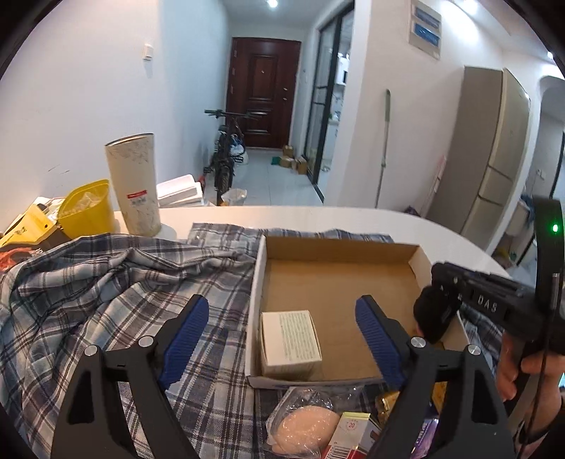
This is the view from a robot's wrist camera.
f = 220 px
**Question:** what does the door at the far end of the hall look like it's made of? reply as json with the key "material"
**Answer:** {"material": "wood"}

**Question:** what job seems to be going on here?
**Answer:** it looks like items are being sorted or packed into a shallow open box on a table.

**Question:** Tell me the distance from the camera to the spot at pixel (283, 113). I need it in mm.
**Answer:** around 3469 millimetres

**Question:** please estimate depth for the crumpled blue-grey plaid cotton shirt located at (106, 282)
I need it in mm.
**Answer:** around 194 millimetres

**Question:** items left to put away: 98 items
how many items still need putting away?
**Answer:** there are 98 items left to put away.

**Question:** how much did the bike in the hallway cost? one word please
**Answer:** unknown

**Question:** Estimate the camera's range to the spot at pixel (329, 134). I need it in mm.
**Answer:** around 2404 millimetres

**Question:** Let me check the distance from the spot at pixel (329, 134) to the crumpled blue-grey plaid cotton shirt located at (106, 282). I need it in mm.
**Answer:** around 2699 millimetres

